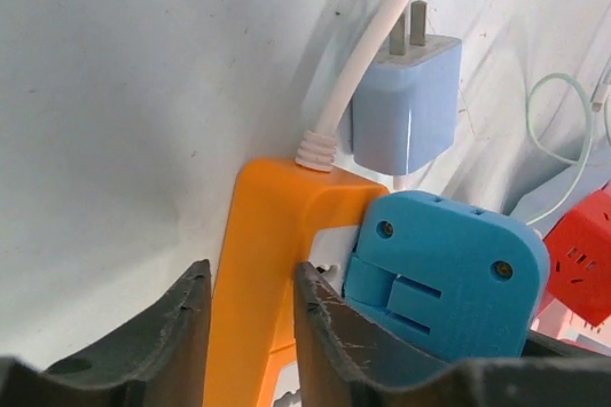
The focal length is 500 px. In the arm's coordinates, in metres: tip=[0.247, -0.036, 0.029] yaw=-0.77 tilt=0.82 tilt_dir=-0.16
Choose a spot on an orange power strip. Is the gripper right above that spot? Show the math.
Orange power strip: pixel (295, 201)
Spot straight below the gripper: (205, 244)
Gap right in the picture ≈ 0.014 m
Gap up in the picture ≈ 0.021 m
Picture right, in the arm's axes = (cos(yaw), sin(yaw)) = (cos(-0.77), sin(-0.77)) = (0.718, -0.696)
Picture up, in the arm's axes = (-sin(yaw), cos(yaw)) = (0.696, 0.718)
Move = gap right × picture right + gap up × picture up = 0.014 × (0.718, -0.696) + 0.021 × (0.696, 0.718) = (0.025, 0.005) m
Goal = tip + move = (0.247, -0.036) + (0.025, 0.005) = (0.272, -0.031) m
Length of the move = √(0.025² + 0.005²) = 0.025 m
Lined up (within 0.02 m)? 0.025 ≥ 0.02, so no
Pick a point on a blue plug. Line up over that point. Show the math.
Blue plug: pixel (451, 261)
Spot straight below the gripper: (205, 244)
Gap right in the picture ≈ 0.043 m
Gap up in the picture ≈ 0.006 m, ignoring height (the point only appears below the landing spot because of the viewpoint)
Picture right, in the arm's axes = (cos(yaw), sin(yaw)) = (cos(-0.77), sin(-0.77)) = (0.718, -0.696)
Picture up, in the arm's axes = (-sin(yaw), cos(yaw)) = (0.696, 0.718)
Move = gap right × picture right + gap up × picture up = 0.043 × (0.718, -0.696) + 0.006 × (0.696, 0.718) = (0.035, -0.026) m
Goal = tip + move = (0.247, -0.036) + (0.035, -0.026) = (0.282, -0.062) m
Length of the move = √(0.035² + (-0.026)²) = 0.044 m
Lined up to begin with (within 0.02 m)? 0.044 ≥ 0.02, so no
